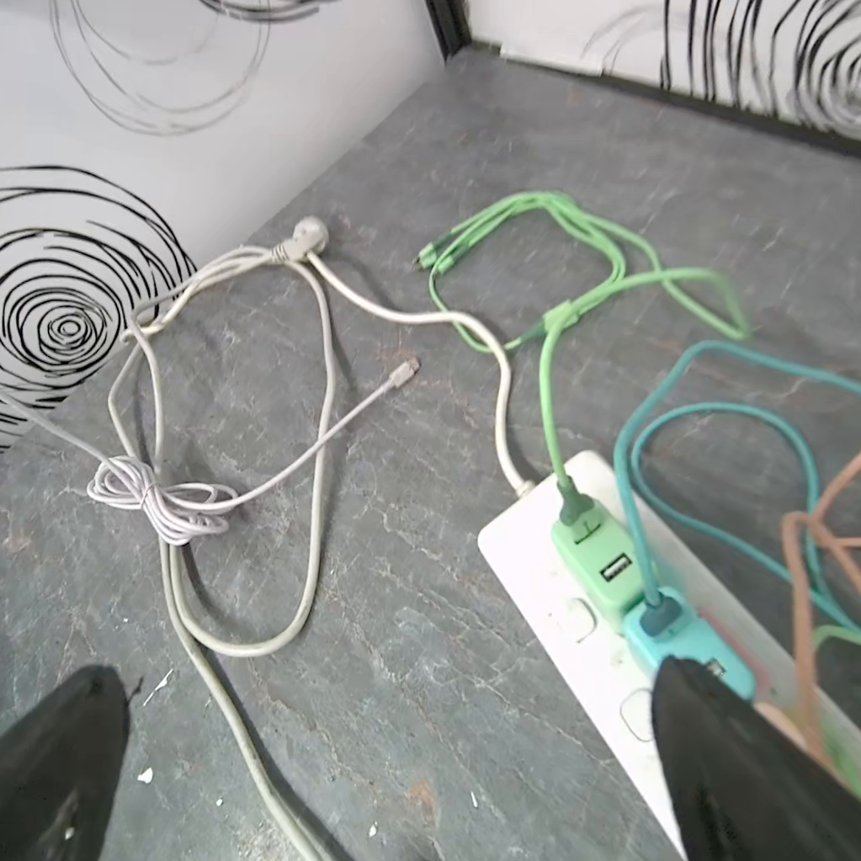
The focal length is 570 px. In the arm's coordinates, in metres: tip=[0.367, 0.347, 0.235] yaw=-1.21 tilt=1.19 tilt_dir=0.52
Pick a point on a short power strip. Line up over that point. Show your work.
Short power strip: at (608, 682)
Spot straight below the gripper: (560, 796)
Error right in the image ≈ 0.031 m
Error up in the image ≈ 0.035 m
Image right, in the arm's axes = (cos(yaw), sin(yaw)) = (cos(-1.21), sin(-1.21)) = (0.353, -0.936)
Image up, in the arm's axes = (-sin(yaw), cos(yaw)) = (0.936, 0.353)
Move = error right × image right + error up × image up = 0.031 × (0.353, -0.936) + 0.035 × (0.936, 0.353) = (0.044, -0.017) m
New position = tip + move = (0.367, 0.347) + (0.044, -0.017) = (0.411, 0.330) m
Length of the move = √(0.044² + (-0.017)²) = 0.047 m
Lined up already (within 0.02 m)? 0.047 ≥ 0.02, so no
